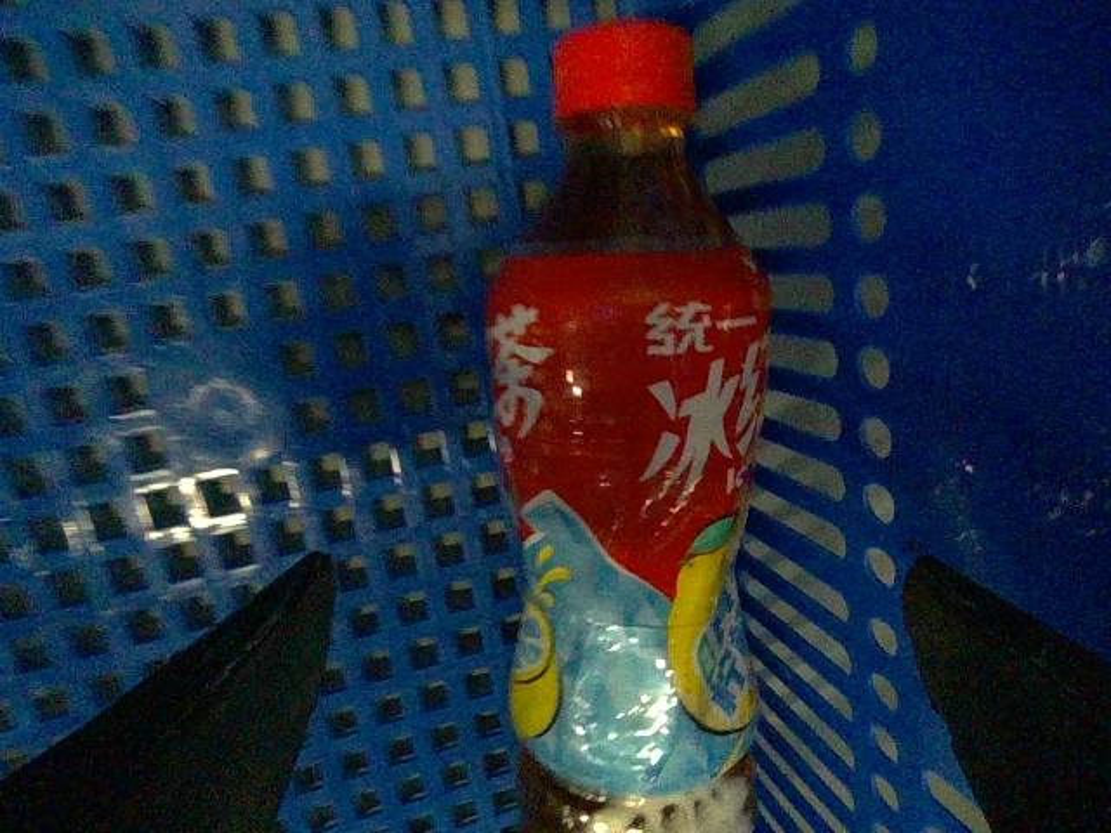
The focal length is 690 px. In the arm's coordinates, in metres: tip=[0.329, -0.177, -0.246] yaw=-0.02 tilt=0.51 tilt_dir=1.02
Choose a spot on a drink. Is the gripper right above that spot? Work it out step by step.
Drink: pixel (629, 434)
Where the gripper would land: (527, 506)
Gap right in the image ≈ 0.016 m
Gap up in the image ≈ 0.016 m
Image right, in the arm's axes = (cos(yaw), sin(yaw)) = (cos(-0.02), sin(-0.02)) = (1.000, -0.020)
Image up, in the arm's axes = (-sin(yaw), cos(yaw)) = (0.020, 1.000)
Move = gap right · image right + gap up · image up = 0.016 · (1.000, -0.020) + 0.016 · (0.020, 1.000) = (0.016, 0.016) m
New position = tip + move = (0.329, -0.177) + (0.016, 0.016) = (0.345, -0.161) m
Distance to move = √(0.016² + 0.016²) = 0.023 m
Lined up (within 0.02 m)? 0.023 ≥ 0.02, so no
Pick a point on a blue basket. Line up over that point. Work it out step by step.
Blue basket: pixel (207, 347)
Where the gripper would land: (527, 506)
Gap right in the image ≈ -0.071 m
Gap up in the image ≈ 0.033 m
Image right, in the arm's axes = (cos(yaw), sin(yaw)) = (cos(-0.02), sin(-0.02)) = (1.000, -0.020)
Image up, in the arm's axes = (-sin(yaw), cos(yaw)) = (0.020, 1.000)
Move = gap right · image right + gap up · image up = -0.071 · (1.000, -0.020) + 0.033 · (0.020, 1.000) = (-0.070, 0.034) m
New position = tip + move = (0.329, -0.177) + (-0.070, 0.034) = (0.259, -0.143) m
Distance to move = √((-0.070)² + 0.034²) = 0.078 m
Already lined up (within 0.02 m)? 0.078 ≥ 0.02, so no
